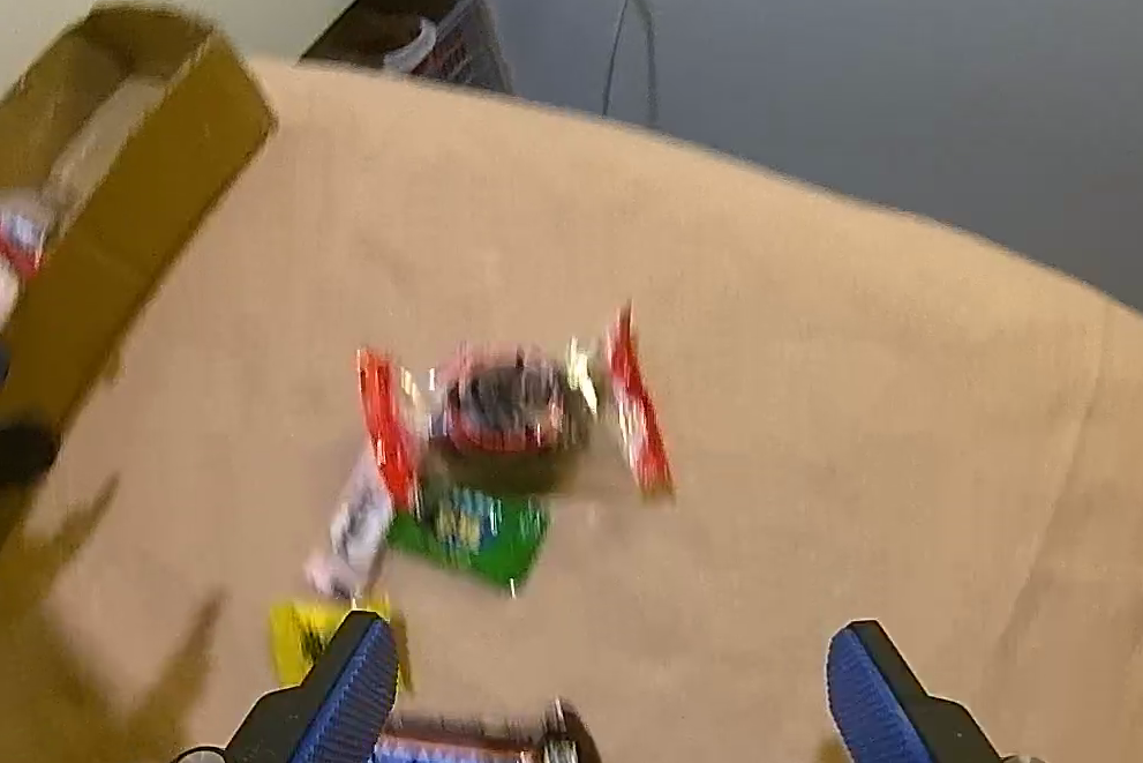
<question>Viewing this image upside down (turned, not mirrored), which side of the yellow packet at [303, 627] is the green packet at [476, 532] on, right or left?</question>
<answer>Left</answer>
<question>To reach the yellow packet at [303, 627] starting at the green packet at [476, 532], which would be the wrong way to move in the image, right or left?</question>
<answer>Right</answer>
